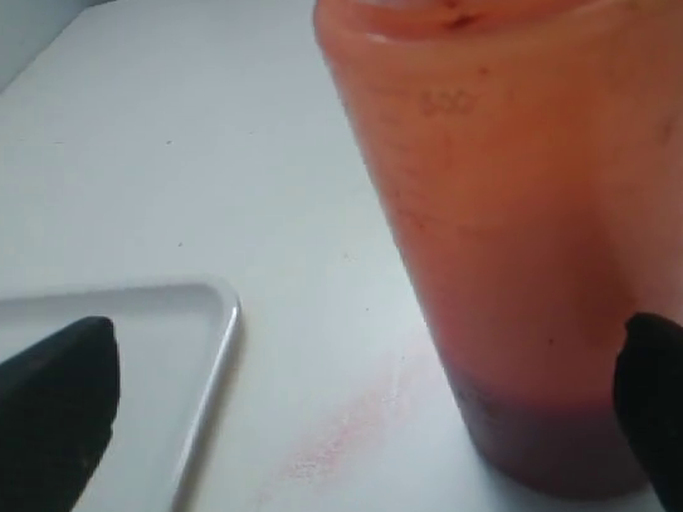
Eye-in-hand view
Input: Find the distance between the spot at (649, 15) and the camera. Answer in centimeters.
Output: Roughly 8.5 centimeters.
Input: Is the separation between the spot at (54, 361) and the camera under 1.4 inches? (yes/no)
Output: No
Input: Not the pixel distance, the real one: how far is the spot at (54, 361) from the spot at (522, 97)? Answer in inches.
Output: Best guess: 3.0 inches.
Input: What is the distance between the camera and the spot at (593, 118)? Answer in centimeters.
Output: The depth is 9.3 centimeters.
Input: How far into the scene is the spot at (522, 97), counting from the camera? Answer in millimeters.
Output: The spot at (522, 97) sits about 90 millimeters away.
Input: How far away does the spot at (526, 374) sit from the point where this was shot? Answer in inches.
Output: About 5.5 inches.
